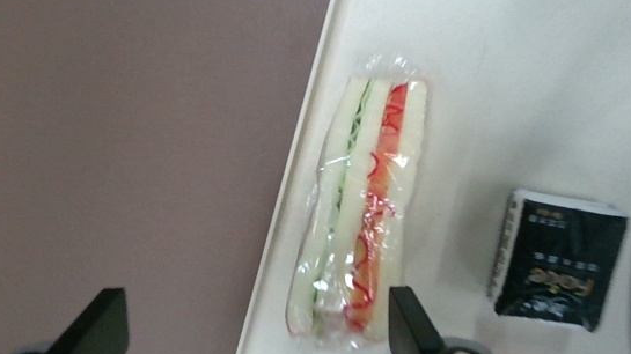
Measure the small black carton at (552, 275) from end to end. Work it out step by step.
Real size ~ 7.1 cm
Opposite edges: (543, 320), (570, 198)
Size in the image = sqrt((570 - 543)**2 + (320 - 198)**2) = 125 px
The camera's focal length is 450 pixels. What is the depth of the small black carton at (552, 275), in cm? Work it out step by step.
Depth = focal length * real size / size in the image = 450 * 7.1 / 125 = 25.6 cm
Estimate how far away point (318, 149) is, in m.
0.283
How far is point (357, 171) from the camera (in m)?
0.228
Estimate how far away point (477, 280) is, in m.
0.279
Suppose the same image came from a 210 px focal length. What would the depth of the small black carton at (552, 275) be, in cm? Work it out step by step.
Depth = focal length * real size / size in the image = 210 * 7.1 / 125 = 11.9 cm
